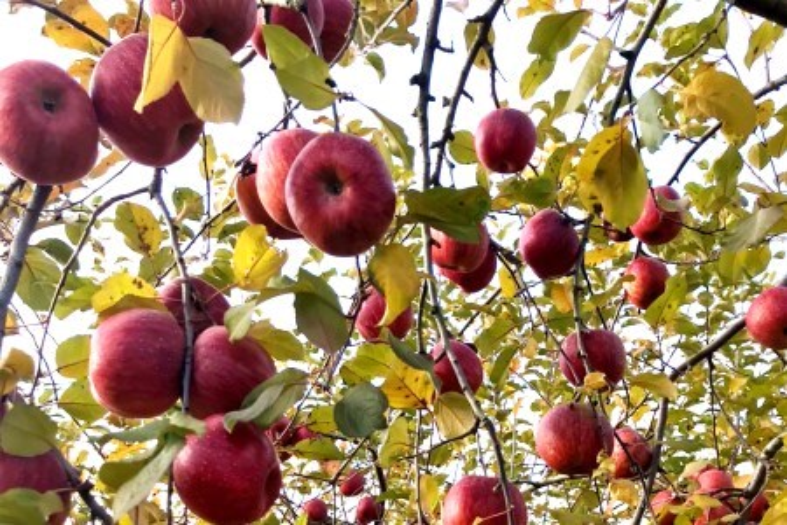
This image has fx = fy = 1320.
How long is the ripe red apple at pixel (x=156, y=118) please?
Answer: ~8.7 cm.
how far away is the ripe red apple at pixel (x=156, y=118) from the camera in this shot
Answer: ~88.5 cm.
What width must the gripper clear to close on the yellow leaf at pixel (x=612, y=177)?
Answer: ~4.6 cm.
